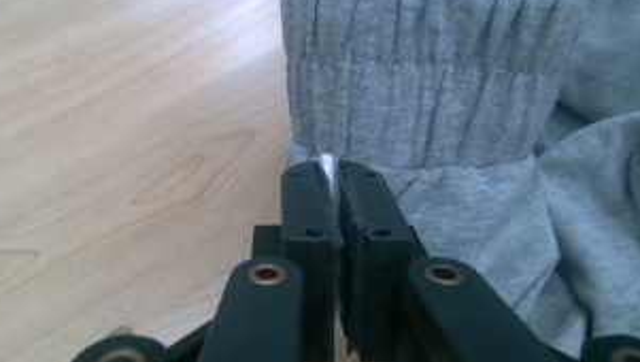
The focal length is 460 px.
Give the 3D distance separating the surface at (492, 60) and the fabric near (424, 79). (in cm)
about 2.2 cm
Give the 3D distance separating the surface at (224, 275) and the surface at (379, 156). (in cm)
about 7.0 cm
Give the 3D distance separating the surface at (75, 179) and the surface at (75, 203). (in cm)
about 1.2 cm
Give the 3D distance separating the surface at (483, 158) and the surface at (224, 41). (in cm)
about 14.6 cm
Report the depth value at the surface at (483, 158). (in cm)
about 16.5 cm
